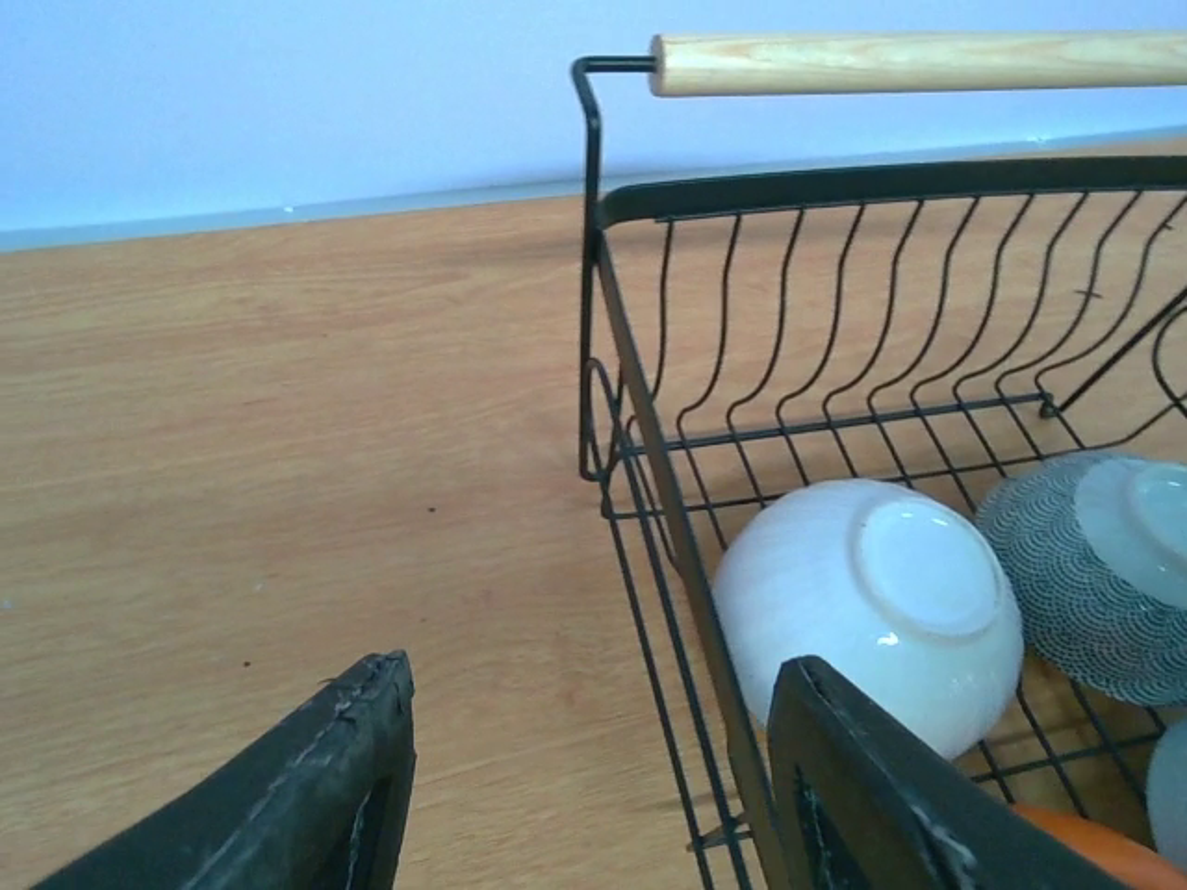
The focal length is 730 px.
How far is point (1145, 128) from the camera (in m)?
0.638
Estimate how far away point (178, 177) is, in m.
0.447
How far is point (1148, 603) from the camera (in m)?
0.276
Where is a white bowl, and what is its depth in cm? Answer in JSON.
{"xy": [859, 573], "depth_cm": 25.0}
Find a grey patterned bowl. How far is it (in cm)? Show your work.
Pixel: (1085, 533)
Opposite edges: (1081, 453), (1081, 681)
Size in the image = 681 − 453 = 228 px
Physical size ≈ 9.7 cm
Distance from the camera = focal length × physical size ÷ size in the image = 730 × 9.7 ÷ 228 = 31.1 cm
